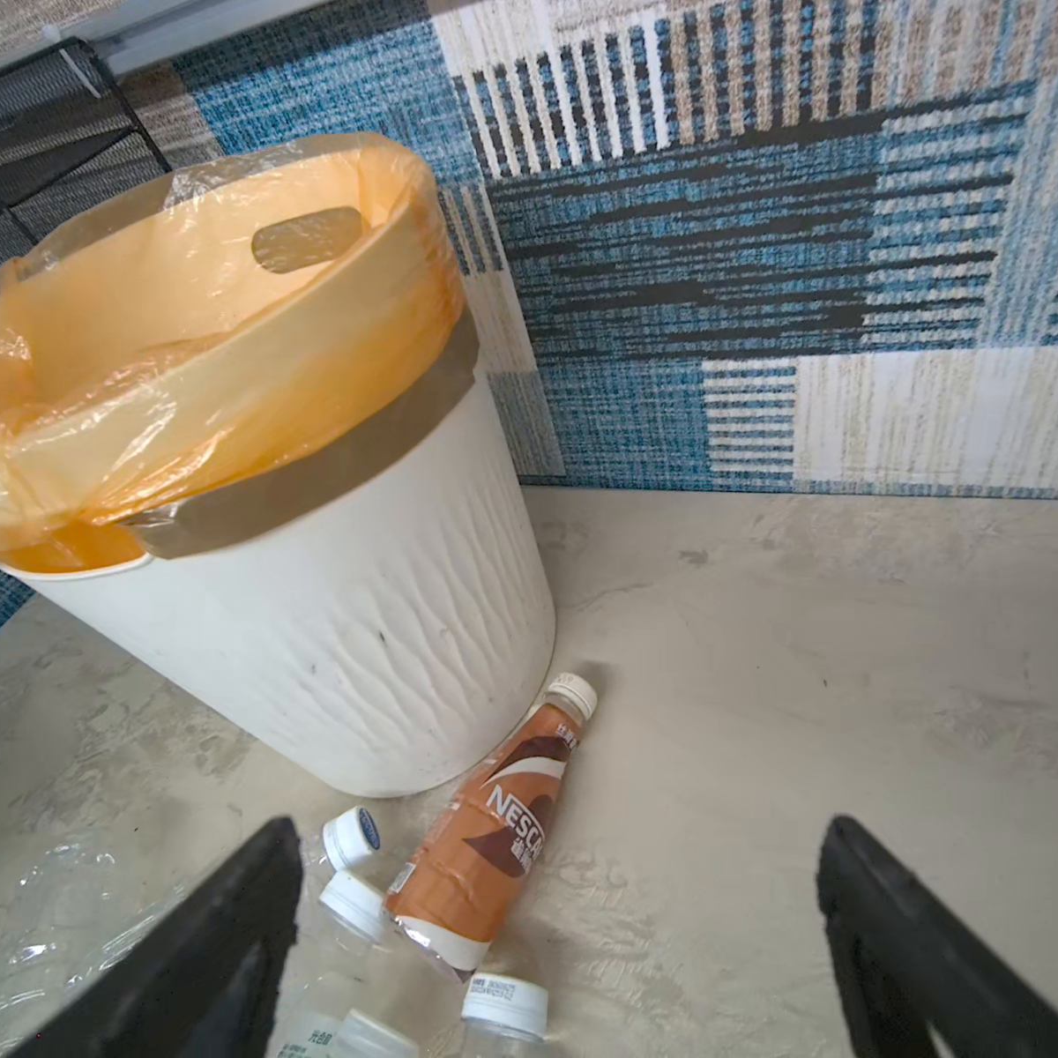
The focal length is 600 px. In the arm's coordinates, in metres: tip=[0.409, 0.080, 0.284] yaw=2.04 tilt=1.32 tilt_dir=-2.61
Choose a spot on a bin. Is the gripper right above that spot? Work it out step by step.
Bin: pixel (311, 658)
Going straight down, the gripper lands: below the image
Gap right in the image ≈ -0.144 m
Gap up in the image ≈ 0.132 m
Image right, in the arm's axes = (cos(yaw), sin(yaw)) = (cos(2.04), sin(2.04)) = (-0.452, 0.892)
Image up, in the arm's axes = (-sin(yaw), cos(yaw)) = (-0.892, -0.452)
Move = gap right × image right + gap up × image up = -0.144 × (-0.452, 0.892) + 0.132 × (-0.892, -0.452) = (-0.053, -0.188) m
Goal = tip + move = (0.409, 0.080) + (-0.053, -0.188) = (0.356, -0.108) m
Length of the move = √((-0.053)² + (-0.188)²) = 0.195 m
Lined up (within 0.02 m)? 0.195 ≥ 0.02, so no
